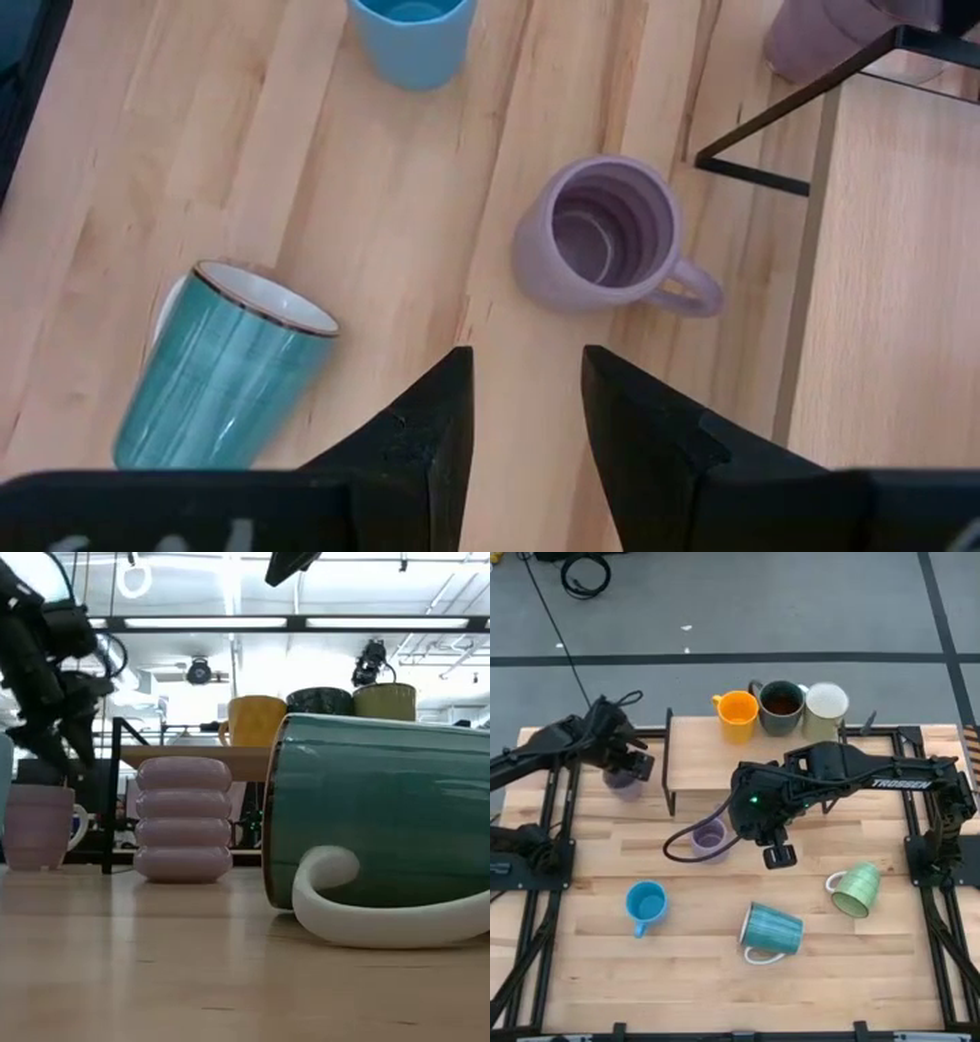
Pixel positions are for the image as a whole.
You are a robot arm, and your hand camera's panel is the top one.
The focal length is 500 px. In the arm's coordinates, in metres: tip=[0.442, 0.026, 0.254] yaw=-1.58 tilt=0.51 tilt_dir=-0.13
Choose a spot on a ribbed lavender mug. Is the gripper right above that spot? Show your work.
Ribbed lavender mug: pixel (610, 232)
Spot straight below the gripper: (473, 355)
Gap right in the image ≈ 0.096 m
Gap up in the image ≈ 0.087 m
Image right, in the arm's axes = (cos(yaw), sin(yaw)) = (cos(-1.58), sin(-1.58)) = (-0.009, -1.000)
Image up, in the arm's axes = (-sin(yaw), cos(yaw)) = (1.000, -0.009)
Move = gap right × image right + gap up × image up = 0.096 × (-0.009, -1.000) + 0.087 × (1.000, -0.009) = (0.086, -0.097) m
Goal = tip + move = (0.442, 0.026) + (0.086, -0.097) = (0.528, -0.071) m
Distance to move = √(0.086² + (-0.097)²) = 0.130 m
Lined up (within 0.02 m)? 0.130 ≥ 0.02, so no
